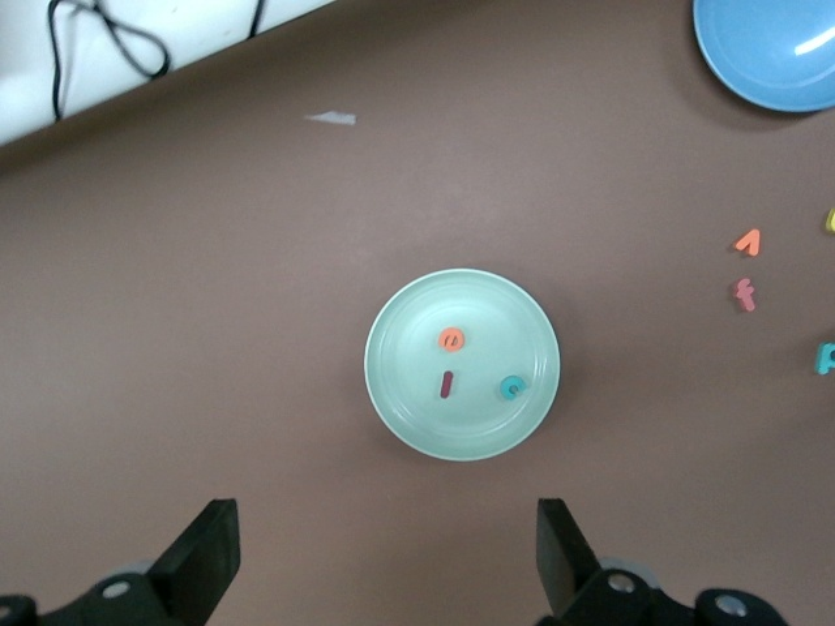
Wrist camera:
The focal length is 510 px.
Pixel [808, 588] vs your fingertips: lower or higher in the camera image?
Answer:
lower
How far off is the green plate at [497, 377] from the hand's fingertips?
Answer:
about 37.6 cm
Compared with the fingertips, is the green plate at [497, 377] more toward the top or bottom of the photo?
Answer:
top
